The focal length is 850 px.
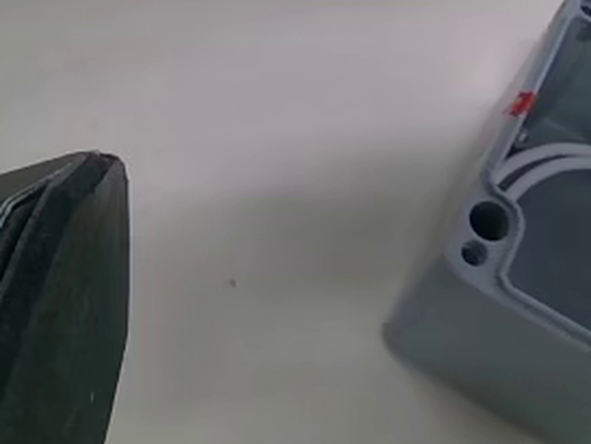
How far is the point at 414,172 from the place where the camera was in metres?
0.18

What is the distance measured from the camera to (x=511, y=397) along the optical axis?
0.15 m

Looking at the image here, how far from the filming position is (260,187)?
6.79 inches

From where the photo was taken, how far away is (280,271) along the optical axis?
16.5 cm

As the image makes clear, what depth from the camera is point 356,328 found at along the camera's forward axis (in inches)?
6.43

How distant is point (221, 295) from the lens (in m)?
0.16

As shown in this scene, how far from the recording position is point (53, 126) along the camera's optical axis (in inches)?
6.63

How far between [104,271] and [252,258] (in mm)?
76

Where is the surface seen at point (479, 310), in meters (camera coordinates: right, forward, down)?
(0.030, 0.140, 0.014)

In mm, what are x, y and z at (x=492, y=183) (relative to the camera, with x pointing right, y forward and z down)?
(33, 144, -7)

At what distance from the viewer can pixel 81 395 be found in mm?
80

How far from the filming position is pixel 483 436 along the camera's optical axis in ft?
0.52

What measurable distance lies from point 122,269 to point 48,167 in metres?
0.02

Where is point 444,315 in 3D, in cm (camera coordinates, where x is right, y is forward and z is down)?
(2.6, 14.7, 1.6)
